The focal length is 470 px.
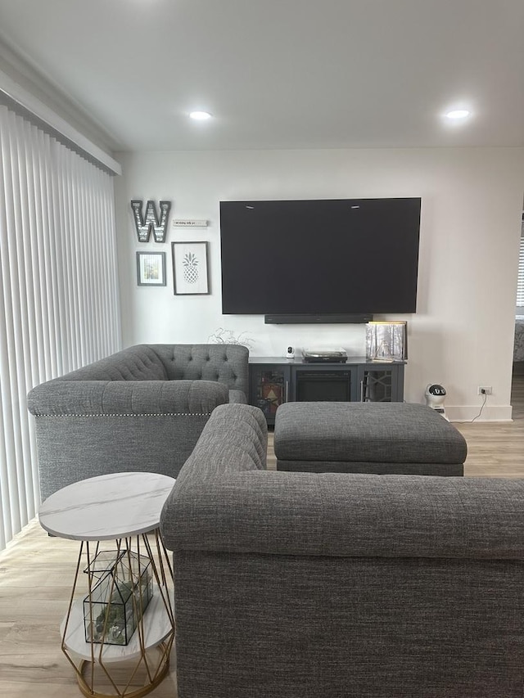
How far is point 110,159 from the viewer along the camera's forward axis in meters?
3.77

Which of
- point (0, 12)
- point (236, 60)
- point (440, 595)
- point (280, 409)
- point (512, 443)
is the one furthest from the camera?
point (512, 443)

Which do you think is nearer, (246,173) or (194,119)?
(194,119)

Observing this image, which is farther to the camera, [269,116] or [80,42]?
[269,116]

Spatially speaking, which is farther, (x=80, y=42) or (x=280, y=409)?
(x=280, y=409)

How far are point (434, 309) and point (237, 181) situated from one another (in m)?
2.13

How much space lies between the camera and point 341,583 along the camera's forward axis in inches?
42.2

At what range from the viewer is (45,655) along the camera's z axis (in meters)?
1.59

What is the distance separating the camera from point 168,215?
4172 millimetres

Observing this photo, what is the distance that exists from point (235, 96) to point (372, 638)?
2.95m

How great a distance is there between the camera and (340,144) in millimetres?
3959

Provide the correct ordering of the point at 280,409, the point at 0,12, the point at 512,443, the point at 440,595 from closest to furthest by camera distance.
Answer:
the point at 440,595 → the point at 0,12 → the point at 280,409 → the point at 512,443

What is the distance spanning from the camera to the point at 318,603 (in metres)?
1.08

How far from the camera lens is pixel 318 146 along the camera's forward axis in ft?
13.1

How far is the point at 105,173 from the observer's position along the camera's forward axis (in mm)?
3887

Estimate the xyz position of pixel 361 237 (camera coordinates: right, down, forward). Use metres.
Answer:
(0.88, -0.98, 4.10)

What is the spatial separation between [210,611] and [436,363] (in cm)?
371

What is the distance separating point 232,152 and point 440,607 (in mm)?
3871

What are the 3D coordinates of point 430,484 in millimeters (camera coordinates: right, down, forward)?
(399, 320, 1104)

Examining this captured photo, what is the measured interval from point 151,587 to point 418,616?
38.4 inches

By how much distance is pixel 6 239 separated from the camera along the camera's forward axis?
237 cm

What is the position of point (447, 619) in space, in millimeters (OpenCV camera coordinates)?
(427, 624, 1072)

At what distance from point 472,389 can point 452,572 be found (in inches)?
144
